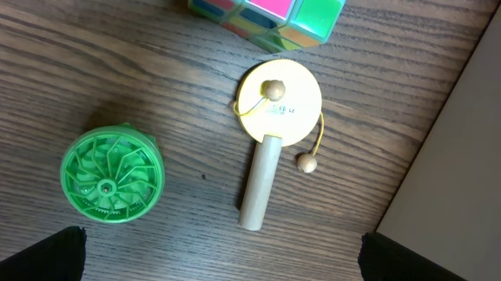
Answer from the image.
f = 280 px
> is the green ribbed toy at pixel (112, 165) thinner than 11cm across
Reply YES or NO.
YES.
